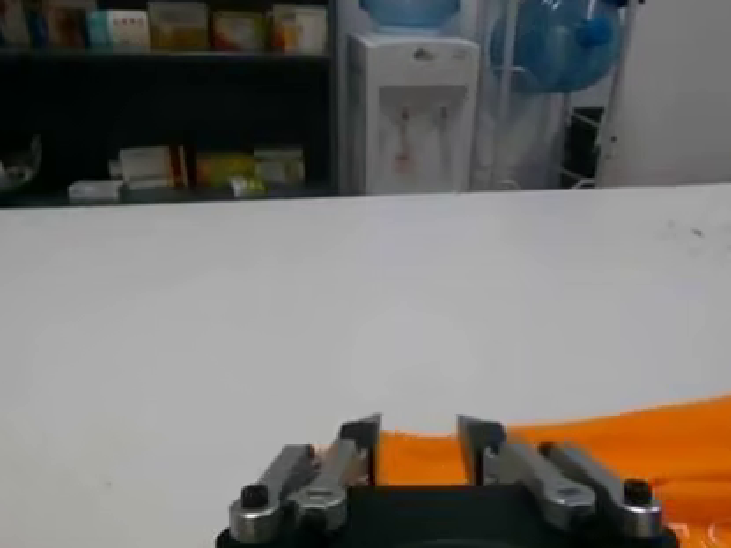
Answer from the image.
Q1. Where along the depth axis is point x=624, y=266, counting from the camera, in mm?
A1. The depth is 532 millimeters.

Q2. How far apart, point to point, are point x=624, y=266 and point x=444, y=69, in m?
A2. 1.075 meters

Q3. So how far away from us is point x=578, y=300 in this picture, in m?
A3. About 0.474 meters from the camera.

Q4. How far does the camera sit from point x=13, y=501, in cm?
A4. The camera is 29.4 centimeters from point x=13, y=501.

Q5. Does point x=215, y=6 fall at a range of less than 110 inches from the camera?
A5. Yes

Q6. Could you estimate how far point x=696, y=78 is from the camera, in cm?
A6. It's 201.9 centimeters away.

